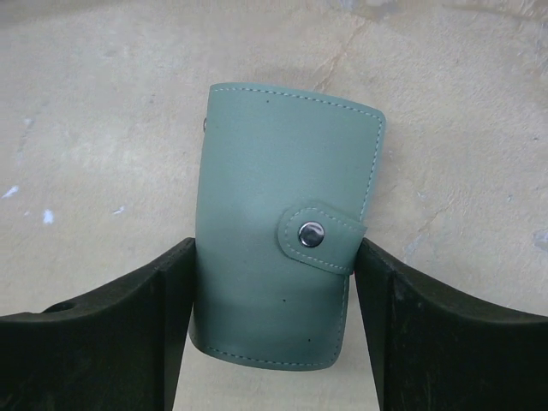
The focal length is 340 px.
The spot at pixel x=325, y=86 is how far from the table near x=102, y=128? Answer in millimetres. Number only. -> 114
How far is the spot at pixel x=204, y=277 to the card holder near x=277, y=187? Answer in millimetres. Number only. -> 46
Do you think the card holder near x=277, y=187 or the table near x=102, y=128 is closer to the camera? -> card holder
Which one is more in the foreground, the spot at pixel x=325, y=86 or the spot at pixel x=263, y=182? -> spot at pixel x=263, y=182
